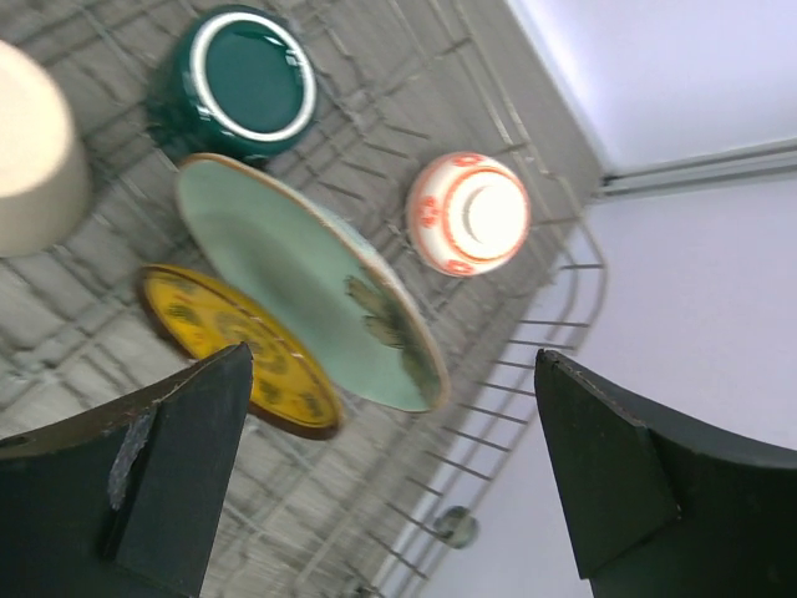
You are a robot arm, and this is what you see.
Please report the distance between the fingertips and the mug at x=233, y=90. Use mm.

196 mm

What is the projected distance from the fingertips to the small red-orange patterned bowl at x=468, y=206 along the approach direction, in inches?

9.0 in

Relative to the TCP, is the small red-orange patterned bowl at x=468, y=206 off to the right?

Yep

